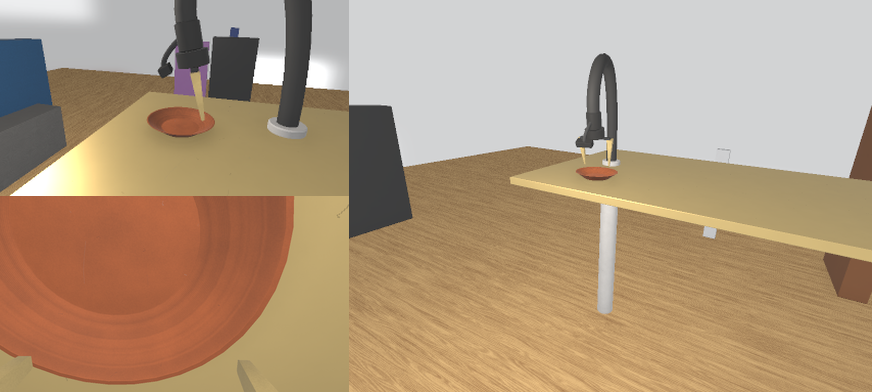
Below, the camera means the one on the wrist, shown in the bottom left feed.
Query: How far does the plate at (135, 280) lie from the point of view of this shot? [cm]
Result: Roughly 13.9 centimetres from the viewpoint.
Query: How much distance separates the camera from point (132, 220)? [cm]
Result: Point (132, 220) sits about 12.3 centimetres away.
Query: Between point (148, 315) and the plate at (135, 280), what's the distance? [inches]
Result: Straight line: 0.9 inches.
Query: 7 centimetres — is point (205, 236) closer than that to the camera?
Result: No.
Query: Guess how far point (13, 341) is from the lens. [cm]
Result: 14.0 centimetres.
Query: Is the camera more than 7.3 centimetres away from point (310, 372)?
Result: Yes.
